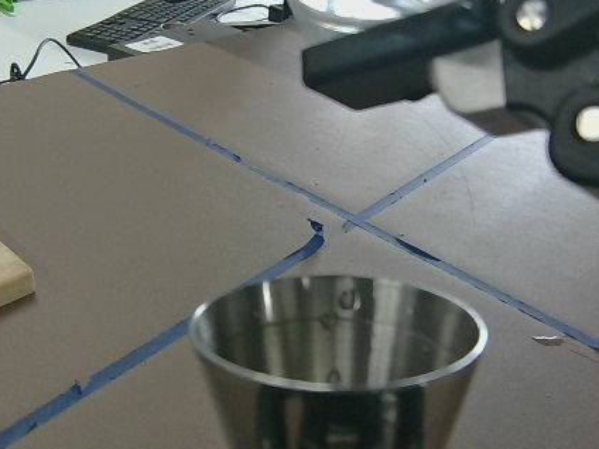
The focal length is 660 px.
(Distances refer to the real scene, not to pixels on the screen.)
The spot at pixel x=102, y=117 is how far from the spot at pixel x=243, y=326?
approximately 0.564 m
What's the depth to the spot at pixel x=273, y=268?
approximately 0.473 m
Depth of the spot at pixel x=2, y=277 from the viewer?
approximately 0.396 m
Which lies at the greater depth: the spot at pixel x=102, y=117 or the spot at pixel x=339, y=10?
the spot at pixel x=102, y=117
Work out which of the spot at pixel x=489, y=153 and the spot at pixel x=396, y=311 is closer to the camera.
the spot at pixel x=396, y=311
